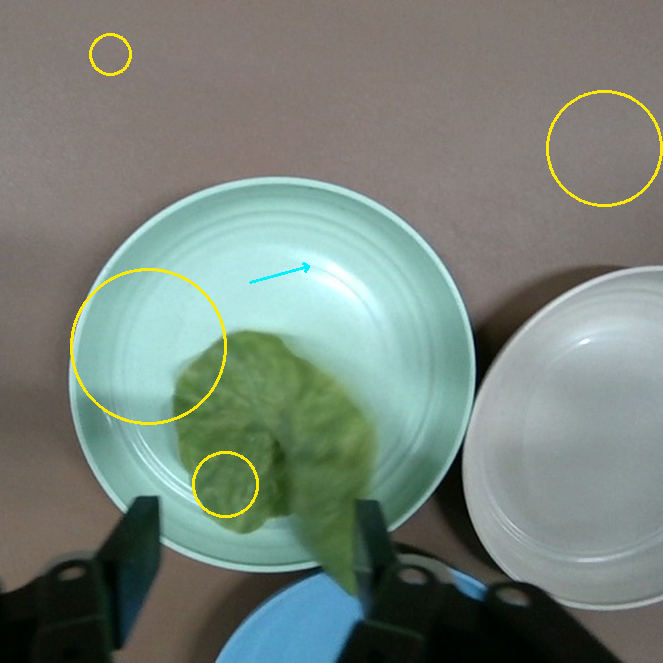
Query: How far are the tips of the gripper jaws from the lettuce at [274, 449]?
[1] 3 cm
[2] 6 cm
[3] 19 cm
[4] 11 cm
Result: [4]
